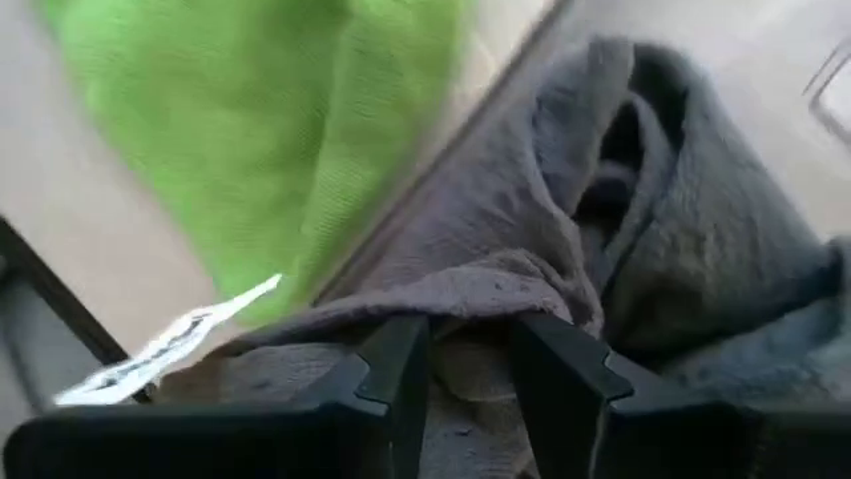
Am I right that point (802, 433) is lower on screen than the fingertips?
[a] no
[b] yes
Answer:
b
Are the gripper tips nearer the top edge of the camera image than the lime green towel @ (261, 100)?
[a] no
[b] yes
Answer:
a
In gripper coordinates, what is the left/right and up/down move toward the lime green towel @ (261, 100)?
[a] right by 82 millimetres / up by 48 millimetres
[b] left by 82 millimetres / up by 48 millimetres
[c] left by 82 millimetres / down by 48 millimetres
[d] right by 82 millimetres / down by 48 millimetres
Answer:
b
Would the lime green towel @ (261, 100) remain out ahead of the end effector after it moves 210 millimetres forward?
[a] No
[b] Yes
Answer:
a
